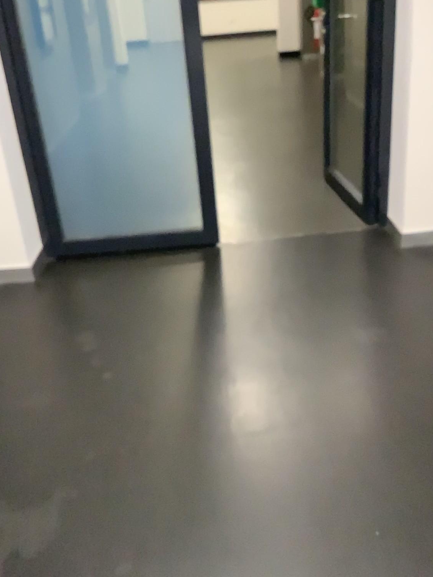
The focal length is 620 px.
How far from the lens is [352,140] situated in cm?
393

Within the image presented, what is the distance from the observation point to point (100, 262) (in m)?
3.34

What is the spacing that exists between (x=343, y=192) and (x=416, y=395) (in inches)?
83.3

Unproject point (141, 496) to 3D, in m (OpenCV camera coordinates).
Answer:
(-0.22, 0.60, 1.86)

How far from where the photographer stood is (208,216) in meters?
3.34

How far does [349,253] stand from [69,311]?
1411 mm

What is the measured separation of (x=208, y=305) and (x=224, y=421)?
0.80 m

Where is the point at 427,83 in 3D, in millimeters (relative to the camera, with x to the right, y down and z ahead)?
(977, -950, 2807)

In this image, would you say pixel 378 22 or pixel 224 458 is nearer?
pixel 224 458

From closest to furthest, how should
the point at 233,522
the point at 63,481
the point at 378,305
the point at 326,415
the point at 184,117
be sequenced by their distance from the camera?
the point at 233,522 → the point at 63,481 → the point at 326,415 → the point at 378,305 → the point at 184,117

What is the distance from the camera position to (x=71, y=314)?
9.38ft

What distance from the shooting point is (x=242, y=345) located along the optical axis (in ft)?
8.21

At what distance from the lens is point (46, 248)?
10.9ft

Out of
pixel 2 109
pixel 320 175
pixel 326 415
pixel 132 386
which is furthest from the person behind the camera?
pixel 320 175

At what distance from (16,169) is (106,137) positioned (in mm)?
477

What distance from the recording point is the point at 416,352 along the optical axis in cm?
236

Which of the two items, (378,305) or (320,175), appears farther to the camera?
(320,175)

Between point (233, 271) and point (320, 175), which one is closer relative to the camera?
point (233, 271)

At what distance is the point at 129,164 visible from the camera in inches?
130

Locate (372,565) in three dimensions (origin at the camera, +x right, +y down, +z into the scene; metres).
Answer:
(0.39, 0.69, 1.59)

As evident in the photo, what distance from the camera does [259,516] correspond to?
175 cm

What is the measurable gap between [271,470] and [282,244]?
1.66 meters

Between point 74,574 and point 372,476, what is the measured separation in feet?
2.81
